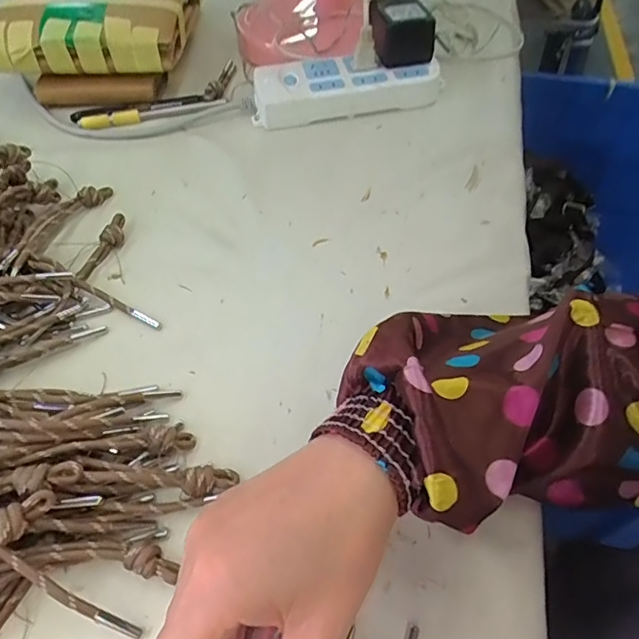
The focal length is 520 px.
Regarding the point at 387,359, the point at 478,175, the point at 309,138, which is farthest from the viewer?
the point at 309,138

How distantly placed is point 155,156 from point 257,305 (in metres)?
0.216

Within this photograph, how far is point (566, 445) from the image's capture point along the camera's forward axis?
0.825ft

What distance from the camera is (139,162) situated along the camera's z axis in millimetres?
494

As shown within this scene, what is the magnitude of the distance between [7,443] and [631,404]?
0.324 metres

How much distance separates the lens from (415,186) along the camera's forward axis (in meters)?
0.450

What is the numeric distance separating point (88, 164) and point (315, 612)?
43.9 centimetres

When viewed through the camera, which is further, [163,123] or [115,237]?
[163,123]

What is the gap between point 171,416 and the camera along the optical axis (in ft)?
1.082

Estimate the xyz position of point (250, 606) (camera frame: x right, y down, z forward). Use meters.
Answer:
(-0.024, 0.098, 0.179)

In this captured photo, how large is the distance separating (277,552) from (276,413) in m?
0.148

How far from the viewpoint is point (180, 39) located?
553 mm

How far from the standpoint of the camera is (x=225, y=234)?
17.17 inches

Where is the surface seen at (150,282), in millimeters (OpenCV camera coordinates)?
(-129, -28, 400)

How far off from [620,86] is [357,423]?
3.217ft

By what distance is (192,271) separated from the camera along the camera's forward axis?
40.7cm

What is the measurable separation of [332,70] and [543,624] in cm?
50.4

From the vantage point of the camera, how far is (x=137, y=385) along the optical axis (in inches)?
13.71

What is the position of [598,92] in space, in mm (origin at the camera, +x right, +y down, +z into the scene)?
(590, -480, 1109)

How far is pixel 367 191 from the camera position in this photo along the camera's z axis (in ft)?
1.499

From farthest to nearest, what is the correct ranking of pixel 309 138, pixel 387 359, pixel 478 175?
pixel 309 138
pixel 478 175
pixel 387 359

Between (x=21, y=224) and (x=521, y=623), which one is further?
(x=21, y=224)
